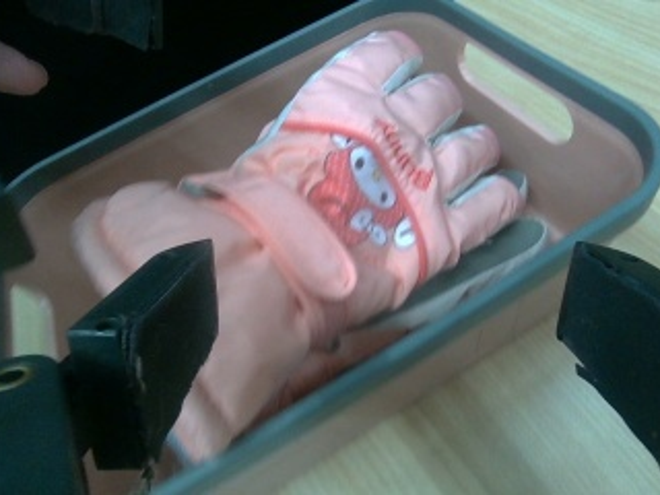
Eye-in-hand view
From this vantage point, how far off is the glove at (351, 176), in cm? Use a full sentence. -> The range from the camera to the glove at (351, 176) is 17 cm.
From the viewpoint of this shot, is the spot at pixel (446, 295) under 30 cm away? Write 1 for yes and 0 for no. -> 1
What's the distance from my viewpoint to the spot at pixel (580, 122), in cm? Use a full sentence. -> The camera sees the spot at pixel (580, 122) at a depth of 19 cm.
